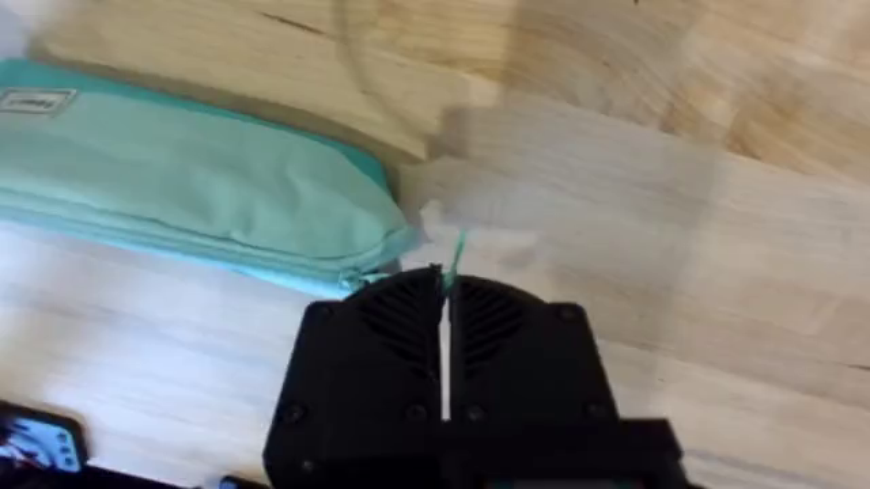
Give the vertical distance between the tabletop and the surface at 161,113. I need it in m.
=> roughly 0.037 meters
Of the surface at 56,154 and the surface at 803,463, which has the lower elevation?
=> the surface at 803,463
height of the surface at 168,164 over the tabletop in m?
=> roughly 0.065 meters
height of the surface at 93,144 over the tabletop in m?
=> roughly 0.061 meters
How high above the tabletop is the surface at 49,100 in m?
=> roughly 0.039 meters
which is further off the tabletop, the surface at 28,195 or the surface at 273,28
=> the surface at 28,195
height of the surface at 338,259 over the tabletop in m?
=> roughly 0.076 meters
